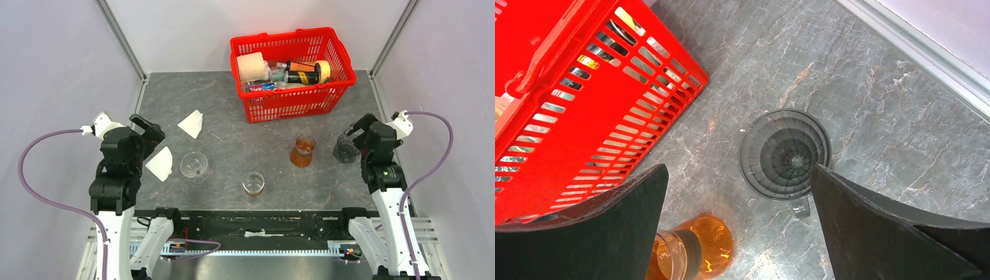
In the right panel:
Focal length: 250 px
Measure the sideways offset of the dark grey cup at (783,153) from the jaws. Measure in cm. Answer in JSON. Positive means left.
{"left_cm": -6.0}
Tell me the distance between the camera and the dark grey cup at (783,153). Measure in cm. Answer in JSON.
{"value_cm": 34.2}
